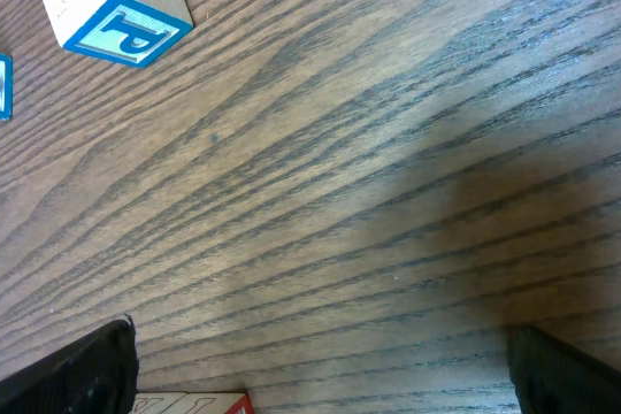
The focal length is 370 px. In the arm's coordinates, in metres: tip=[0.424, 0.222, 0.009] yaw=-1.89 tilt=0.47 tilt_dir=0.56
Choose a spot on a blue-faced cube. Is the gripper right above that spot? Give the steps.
Blue-faced cube: pixel (119, 30)
Spot straight below the gripper: (359, 308)
Offset right in the picture: about -0.074 m
Offset up in the picture: about 0.085 m
Picture right, in the arm's axes = (cos(yaw), sin(yaw)) = (cos(-1.89), sin(-1.89)) = (-0.314, -0.949)
Picture up, in the arm's axes = (-sin(yaw), cos(yaw)) = (0.949, -0.314)
Move = offset right * picture right + offset up * picture up = -0.074 * (-0.314, -0.949) + 0.085 * (0.949, -0.314) = (0.104, 0.044) m
New position = tip + move = (0.424, 0.222) + (0.104, 0.044) = (0.528, 0.266) m
Distance to move = sqrt(0.104^2 + 0.044^2) = 0.113 m
Lined up (within 0.02 m)? 0.113 >= 0.02, so no
